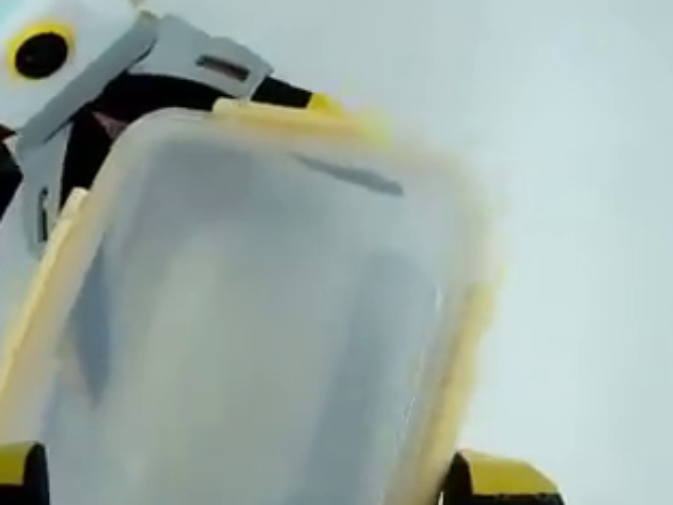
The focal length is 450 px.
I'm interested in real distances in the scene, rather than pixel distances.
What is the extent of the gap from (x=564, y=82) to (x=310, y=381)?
24.2 centimetres

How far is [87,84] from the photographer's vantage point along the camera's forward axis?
0.540ft

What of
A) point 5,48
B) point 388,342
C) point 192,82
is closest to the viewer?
point 5,48

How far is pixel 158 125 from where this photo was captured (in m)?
0.162

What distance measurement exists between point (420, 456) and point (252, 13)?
1.026 feet

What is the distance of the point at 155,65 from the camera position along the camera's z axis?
17.9cm

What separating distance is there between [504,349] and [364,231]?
0.289 feet

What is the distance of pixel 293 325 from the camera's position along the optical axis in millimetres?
206

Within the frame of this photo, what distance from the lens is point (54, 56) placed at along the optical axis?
0.468 feet

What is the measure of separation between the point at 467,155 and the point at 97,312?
0.706ft

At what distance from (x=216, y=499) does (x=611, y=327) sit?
20.3 centimetres

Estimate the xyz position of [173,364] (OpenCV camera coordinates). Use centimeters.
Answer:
(-7.6, 5.3, 20.1)

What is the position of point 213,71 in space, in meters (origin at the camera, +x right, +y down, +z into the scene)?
(-0.050, -0.079, 0.180)

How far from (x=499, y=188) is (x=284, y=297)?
125mm

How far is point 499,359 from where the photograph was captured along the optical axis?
194 mm

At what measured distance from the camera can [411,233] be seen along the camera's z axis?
221 millimetres

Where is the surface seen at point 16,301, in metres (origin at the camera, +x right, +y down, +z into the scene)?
(-0.186, 0.029, 0.218)

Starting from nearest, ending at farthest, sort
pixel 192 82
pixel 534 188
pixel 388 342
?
1. pixel 192 82
2. pixel 388 342
3. pixel 534 188

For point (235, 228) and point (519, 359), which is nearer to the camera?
point (519, 359)

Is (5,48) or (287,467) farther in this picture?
(287,467)

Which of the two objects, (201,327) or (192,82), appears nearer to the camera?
(192,82)

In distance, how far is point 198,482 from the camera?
17.8cm

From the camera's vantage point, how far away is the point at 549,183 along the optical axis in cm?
22.8
